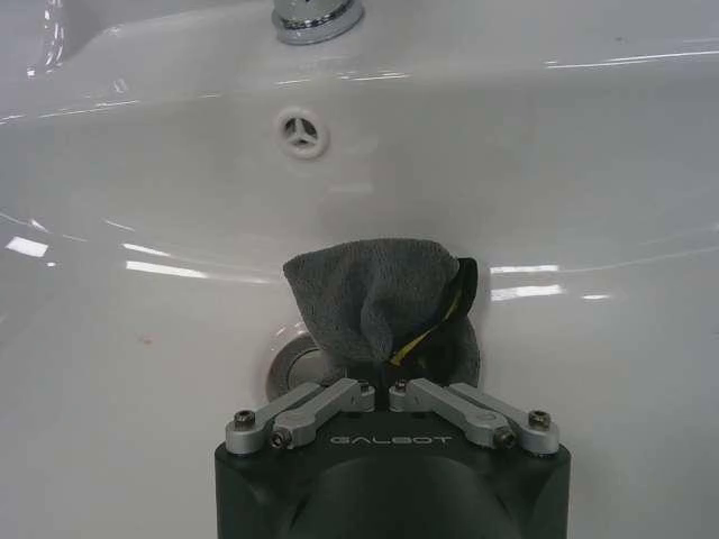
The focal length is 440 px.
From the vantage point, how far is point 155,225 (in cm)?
29.1

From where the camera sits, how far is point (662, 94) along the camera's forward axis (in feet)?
0.571

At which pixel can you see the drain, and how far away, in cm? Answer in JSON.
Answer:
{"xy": [290, 362], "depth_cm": 26.8}

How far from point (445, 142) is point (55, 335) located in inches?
11.37

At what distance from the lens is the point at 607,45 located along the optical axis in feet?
0.606

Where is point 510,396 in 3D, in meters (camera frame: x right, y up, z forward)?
(0.081, -0.064, 0.226)

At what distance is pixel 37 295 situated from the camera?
12.20 inches

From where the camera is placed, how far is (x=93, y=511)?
9.35 inches

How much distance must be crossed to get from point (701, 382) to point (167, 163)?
1.017 feet

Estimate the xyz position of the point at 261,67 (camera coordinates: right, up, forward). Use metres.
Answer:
(-0.050, 0.110, 0.236)

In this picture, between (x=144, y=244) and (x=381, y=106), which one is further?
(x=144, y=244)

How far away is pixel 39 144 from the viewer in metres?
0.275

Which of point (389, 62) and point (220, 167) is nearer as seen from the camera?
point (389, 62)

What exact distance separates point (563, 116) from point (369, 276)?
0.363 feet

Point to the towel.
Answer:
(371,297)

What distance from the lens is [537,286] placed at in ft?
0.811

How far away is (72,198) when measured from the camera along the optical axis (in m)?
0.290

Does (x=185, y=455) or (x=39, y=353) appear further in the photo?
(x=39, y=353)

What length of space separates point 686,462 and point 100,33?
17.07 inches
